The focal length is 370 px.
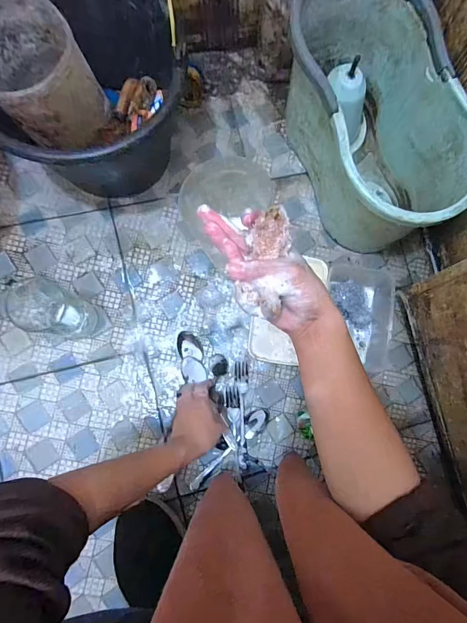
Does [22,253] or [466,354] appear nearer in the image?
[466,354]

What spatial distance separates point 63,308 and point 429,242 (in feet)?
2.141

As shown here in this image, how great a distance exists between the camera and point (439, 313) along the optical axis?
1.688ft

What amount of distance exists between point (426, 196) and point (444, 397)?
1.122 feet

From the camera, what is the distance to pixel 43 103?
509mm

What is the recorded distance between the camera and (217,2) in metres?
0.636

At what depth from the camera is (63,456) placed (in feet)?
1.983

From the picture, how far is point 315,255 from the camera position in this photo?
0.672 m

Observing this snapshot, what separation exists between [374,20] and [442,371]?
21.76 inches

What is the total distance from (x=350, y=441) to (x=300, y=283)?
14.9 centimetres

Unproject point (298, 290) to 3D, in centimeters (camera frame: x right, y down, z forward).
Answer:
(5.9, -1.7, 32.5)

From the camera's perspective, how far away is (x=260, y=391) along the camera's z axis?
0.620 metres

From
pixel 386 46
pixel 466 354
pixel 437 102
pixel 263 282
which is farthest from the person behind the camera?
pixel 386 46

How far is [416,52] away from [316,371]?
52.8 cm

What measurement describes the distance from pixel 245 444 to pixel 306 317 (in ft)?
1.155

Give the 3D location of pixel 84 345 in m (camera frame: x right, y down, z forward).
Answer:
(-0.235, 0.060, 0.634)

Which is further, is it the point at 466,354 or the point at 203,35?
the point at 203,35

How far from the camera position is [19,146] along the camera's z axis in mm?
480

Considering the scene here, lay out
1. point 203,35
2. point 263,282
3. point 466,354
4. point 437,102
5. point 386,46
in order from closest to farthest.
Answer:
point 263,282, point 466,354, point 437,102, point 386,46, point 203,35

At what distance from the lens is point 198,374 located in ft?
2.038

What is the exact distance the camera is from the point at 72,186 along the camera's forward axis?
67.5cm

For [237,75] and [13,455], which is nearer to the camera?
[13,455]

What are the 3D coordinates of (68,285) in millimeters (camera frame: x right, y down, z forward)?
(-262, -36, 652)
